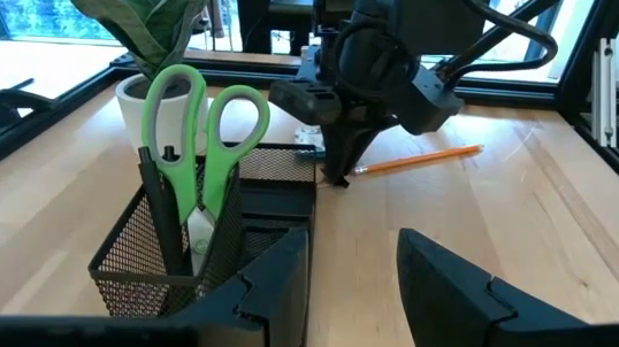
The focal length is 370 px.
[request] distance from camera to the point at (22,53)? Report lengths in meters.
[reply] It's roughly 3.481 m from the lens.
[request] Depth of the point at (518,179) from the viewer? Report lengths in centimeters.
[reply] The depth is 42.3 cm.
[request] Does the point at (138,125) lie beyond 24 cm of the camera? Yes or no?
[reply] yes
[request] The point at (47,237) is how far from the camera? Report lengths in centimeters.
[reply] About 33.1 cm.
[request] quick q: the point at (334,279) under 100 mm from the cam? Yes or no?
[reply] no
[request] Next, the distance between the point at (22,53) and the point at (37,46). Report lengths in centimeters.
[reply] I'd say 20.0 cm.
